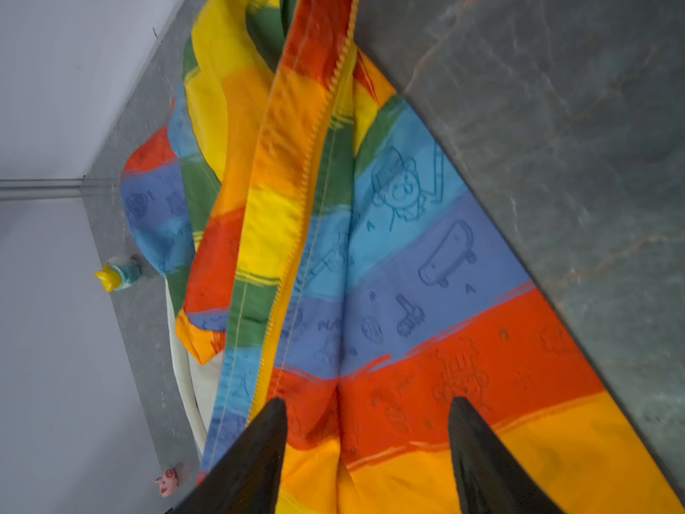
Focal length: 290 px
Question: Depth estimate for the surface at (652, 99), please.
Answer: around 0.098 metres

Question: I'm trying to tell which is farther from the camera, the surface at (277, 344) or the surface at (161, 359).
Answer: the surface at (161, 359)

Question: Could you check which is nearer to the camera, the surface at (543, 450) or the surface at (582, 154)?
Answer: the surface at (582, 154)

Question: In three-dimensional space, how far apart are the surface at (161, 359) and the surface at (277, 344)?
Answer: around 0.440 metres

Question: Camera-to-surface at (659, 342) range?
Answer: around 0.110 metres

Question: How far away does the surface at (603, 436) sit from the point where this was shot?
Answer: around 0.128 metres

